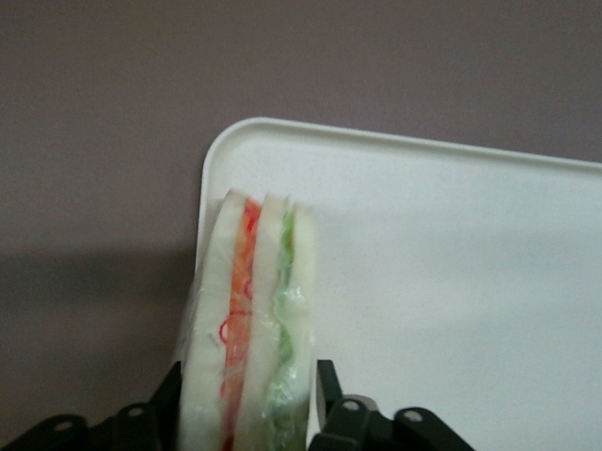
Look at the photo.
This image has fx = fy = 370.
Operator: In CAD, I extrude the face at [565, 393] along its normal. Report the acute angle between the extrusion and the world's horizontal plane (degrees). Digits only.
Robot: 89
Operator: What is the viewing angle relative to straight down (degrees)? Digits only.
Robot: 10
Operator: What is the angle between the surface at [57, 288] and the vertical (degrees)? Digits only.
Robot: 90
